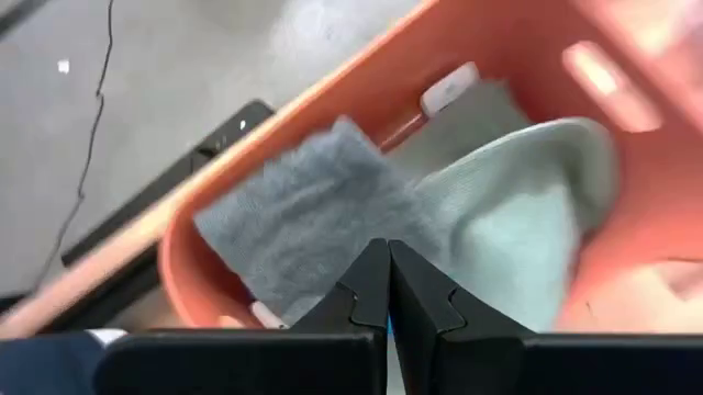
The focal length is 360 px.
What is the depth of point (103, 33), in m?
1.085
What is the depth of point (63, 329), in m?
0.208
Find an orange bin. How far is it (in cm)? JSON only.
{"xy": [525, 38], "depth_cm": 15.9}
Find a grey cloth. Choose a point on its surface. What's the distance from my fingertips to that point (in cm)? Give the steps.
Where the fingertips would meet: at (387, 262), depth ≈ 11.0 cm
Grey cloth: at (289, 228), depth ≈ 13.7 cm
Ahead = object depth − fingertip depth = 13.7 − 11.0 = 2.7 cm
Right of the fingertips ≈ -3.5 cm
Down from the fingertips ≈ -0.8 cm
Straight-line distance = √(ahead² + right² + down²) = √(2.7² + (-3.5)² + (-0.8)²) = 4.5 cm
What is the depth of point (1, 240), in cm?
104.6
